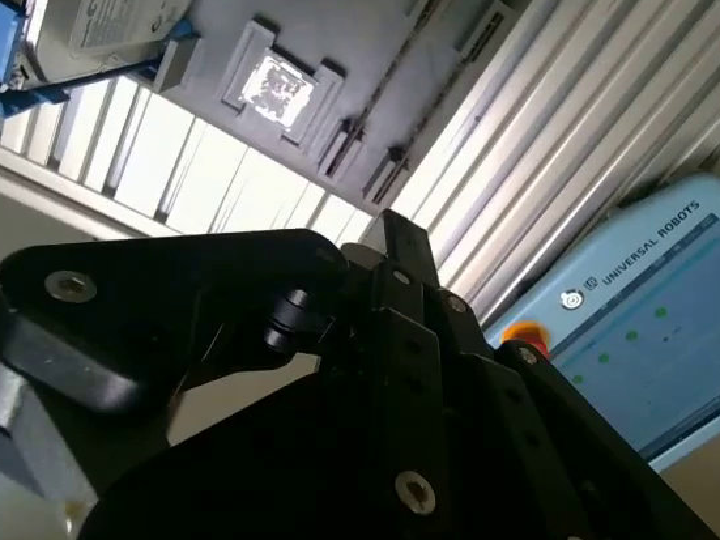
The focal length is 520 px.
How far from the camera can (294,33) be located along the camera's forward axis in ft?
1.025

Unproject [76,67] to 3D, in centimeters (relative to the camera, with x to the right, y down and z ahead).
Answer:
(-12.2, -8.7, 22.3)

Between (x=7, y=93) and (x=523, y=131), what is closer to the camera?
(x=7, y=93)

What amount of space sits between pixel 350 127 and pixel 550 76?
134 millimetres

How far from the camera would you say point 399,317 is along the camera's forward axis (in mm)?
98

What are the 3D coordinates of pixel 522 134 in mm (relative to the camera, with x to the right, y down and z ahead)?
(111, -93, 346)

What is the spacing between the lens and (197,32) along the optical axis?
314 mm

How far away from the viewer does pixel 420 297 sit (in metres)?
0.112

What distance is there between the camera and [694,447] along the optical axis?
1.442 ft

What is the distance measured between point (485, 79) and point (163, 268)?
295 millimetres

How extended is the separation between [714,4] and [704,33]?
0.016 meters

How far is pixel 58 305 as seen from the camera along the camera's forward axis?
71mm

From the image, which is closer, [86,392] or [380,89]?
[86,392]

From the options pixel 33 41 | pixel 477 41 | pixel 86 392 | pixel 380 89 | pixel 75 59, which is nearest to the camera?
pixel 86 392

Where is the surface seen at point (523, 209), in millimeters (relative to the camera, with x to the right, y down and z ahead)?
(120, -44, 374)

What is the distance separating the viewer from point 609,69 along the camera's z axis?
0.323 metres

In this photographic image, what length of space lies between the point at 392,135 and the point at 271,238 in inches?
9.90

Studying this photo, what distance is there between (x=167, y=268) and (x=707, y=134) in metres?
0.382

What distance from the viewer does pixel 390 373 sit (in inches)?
3.21

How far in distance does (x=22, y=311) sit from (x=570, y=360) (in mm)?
402

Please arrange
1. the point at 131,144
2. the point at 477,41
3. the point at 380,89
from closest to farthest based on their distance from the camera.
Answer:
1. the point at 477,41
2. the point at 380,89
3. the point at 131,144

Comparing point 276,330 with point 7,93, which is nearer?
point 276,330

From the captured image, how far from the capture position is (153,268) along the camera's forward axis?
86 mm
